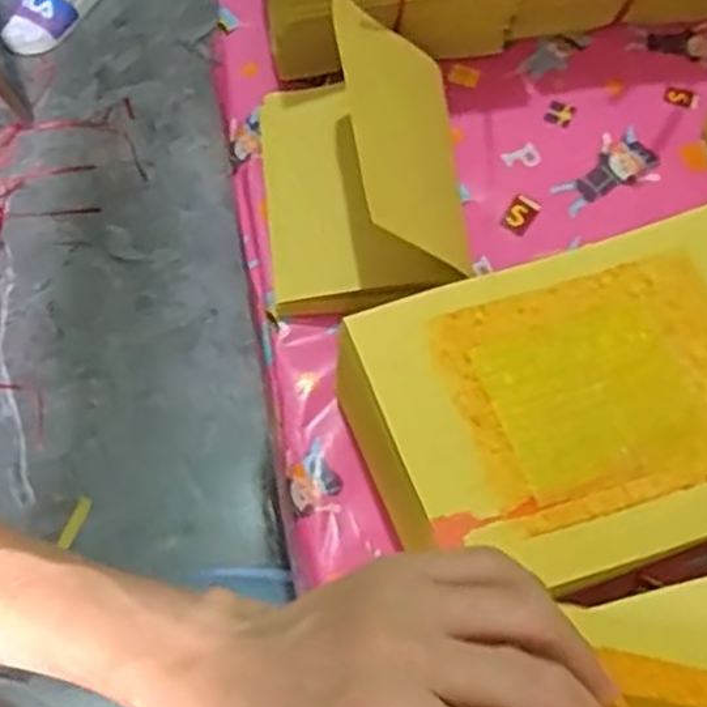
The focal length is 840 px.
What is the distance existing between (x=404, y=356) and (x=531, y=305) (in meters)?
0.077

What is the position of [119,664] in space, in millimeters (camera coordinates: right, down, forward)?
(-82, 108, 283)

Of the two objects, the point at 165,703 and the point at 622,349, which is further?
the point at 622,349

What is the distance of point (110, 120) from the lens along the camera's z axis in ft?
4.899

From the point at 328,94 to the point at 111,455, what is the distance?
83.9 centimetres

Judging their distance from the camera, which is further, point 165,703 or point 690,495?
point 690,495

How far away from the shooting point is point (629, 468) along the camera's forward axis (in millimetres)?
427

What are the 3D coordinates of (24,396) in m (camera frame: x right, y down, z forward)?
(-0.524, 0.069, 1.270)

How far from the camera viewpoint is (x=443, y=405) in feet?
1.391

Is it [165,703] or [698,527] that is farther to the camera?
[698,527]

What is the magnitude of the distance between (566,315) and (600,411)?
0.054 metres

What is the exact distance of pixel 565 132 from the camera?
23.18 inches

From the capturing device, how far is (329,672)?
9.75 inches

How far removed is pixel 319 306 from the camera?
51.0 centimetres

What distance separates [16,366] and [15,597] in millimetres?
1067

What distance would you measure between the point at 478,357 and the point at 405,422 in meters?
0.055

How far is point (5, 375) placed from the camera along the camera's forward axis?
127.7cm

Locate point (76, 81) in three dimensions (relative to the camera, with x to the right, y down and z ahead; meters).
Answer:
(-0.516, -0.502, 1.498)

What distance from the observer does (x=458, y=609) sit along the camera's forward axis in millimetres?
257

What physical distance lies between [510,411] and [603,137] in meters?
0.250

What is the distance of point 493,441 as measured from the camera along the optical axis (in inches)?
16.62
